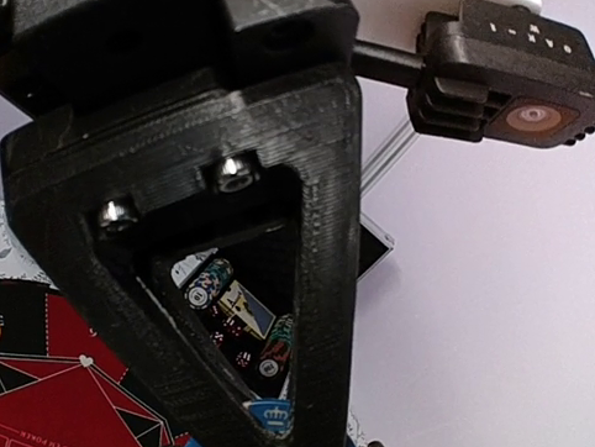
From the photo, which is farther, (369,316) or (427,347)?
(369,316)

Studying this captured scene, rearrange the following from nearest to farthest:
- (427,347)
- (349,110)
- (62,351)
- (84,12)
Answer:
(84,12) < (349,110) < (62,351) < (427,347)

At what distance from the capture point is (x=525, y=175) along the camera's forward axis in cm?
56.1

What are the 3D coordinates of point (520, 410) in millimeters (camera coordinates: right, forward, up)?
(301, 467, -241)

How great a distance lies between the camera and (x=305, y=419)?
7.1 cm

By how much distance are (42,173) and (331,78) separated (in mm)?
50

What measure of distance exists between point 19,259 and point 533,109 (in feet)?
1.77

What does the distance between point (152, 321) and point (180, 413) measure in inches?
0.71

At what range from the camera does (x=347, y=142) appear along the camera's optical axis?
67 millimetres

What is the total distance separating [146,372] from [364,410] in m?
0.66

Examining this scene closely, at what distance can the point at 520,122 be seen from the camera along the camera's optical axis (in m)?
0.10

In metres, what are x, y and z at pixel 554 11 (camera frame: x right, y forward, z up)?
(0.443, 0.567, 0.363)

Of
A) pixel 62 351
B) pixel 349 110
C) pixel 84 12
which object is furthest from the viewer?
pixel 62 351

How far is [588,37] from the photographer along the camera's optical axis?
515mm

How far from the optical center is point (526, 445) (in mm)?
443

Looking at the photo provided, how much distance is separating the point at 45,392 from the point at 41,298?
12.3cm

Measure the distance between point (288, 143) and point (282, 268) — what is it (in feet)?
2.02

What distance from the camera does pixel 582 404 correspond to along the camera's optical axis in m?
0.41

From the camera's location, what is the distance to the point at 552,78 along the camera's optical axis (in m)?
0.08

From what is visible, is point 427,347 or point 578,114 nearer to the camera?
point 578,114

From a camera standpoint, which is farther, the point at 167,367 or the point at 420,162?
the point at 420,162

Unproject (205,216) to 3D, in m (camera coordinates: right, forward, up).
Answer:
(-0.017, 0.076, 0.001)

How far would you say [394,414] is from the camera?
0.60 meters
